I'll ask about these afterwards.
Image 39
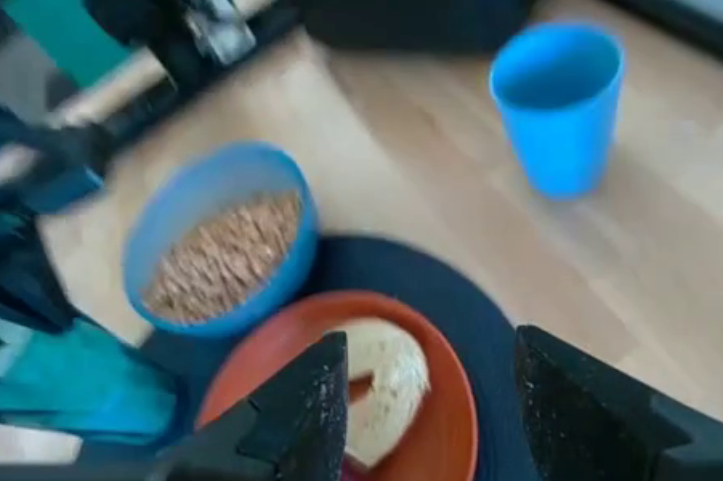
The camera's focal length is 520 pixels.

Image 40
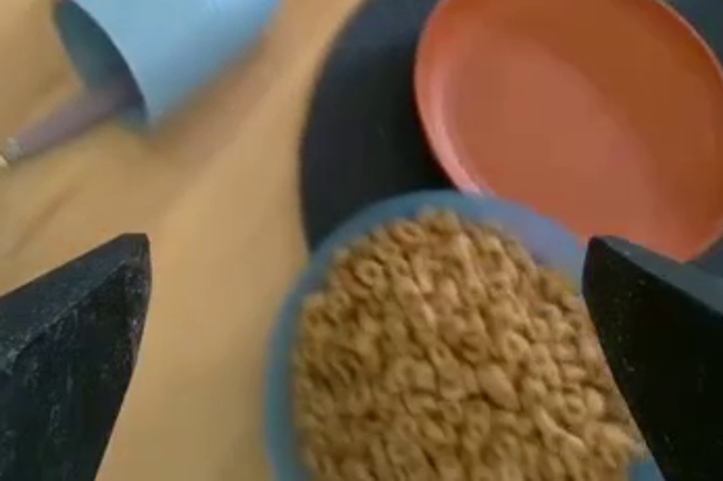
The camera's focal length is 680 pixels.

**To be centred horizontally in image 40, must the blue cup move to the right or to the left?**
Right.

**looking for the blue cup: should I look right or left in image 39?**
Right.

